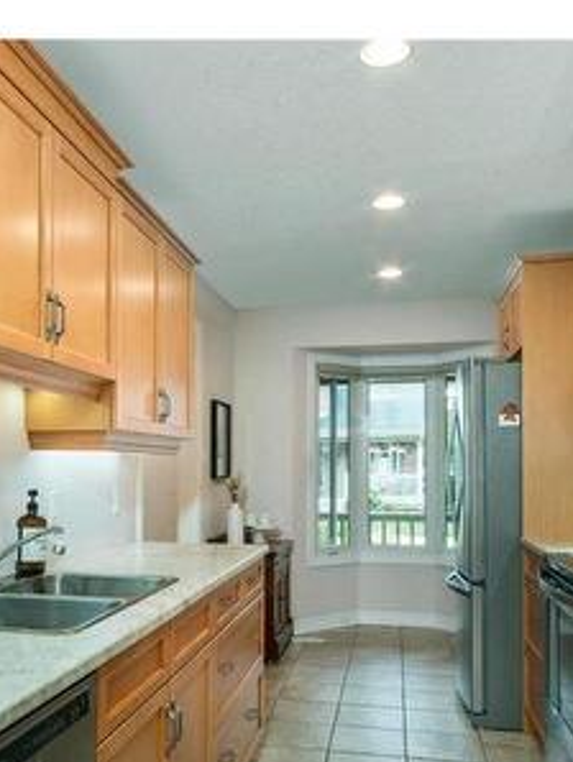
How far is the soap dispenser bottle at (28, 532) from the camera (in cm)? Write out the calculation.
Opposite edges: (32, 488), (31, 577)
Physical size: about 29.8 cm
Size in pixels = sqrt((32 - 31)^2 + (577 - 488)^2) = 89 px
Focal length: about 680 px
Depth = focal length * physical size / size in pixels = 680 * 29.8 / 89 = 227.7 cm
